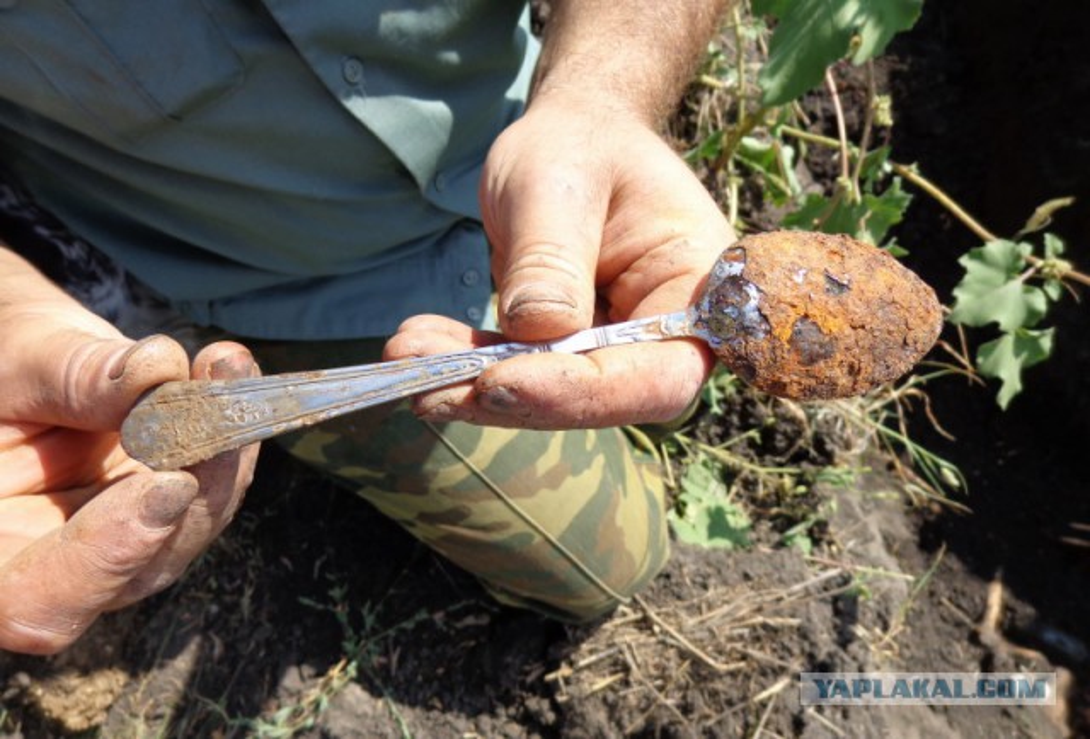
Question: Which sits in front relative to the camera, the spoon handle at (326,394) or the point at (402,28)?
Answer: the spoon handle at (326,394)

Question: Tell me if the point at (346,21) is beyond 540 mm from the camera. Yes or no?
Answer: no

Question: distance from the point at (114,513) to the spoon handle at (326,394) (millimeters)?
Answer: around 55 mm

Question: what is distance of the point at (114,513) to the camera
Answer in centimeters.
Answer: around 24.2 cm

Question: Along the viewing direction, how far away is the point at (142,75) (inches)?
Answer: around 11.7 in

